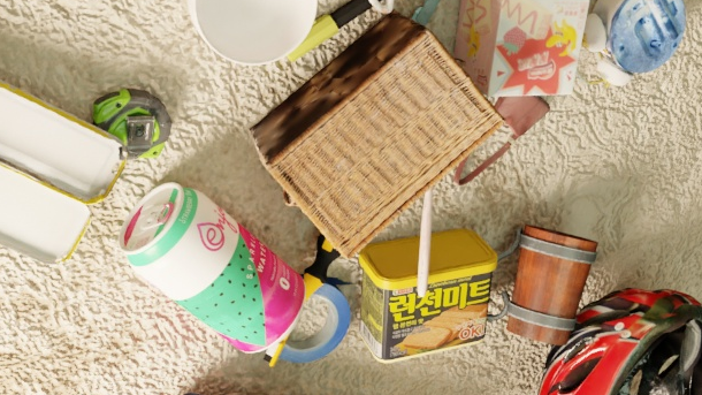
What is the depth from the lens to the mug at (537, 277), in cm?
111.0
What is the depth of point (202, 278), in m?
0.90
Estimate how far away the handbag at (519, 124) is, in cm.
105.0
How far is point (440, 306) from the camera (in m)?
1.03
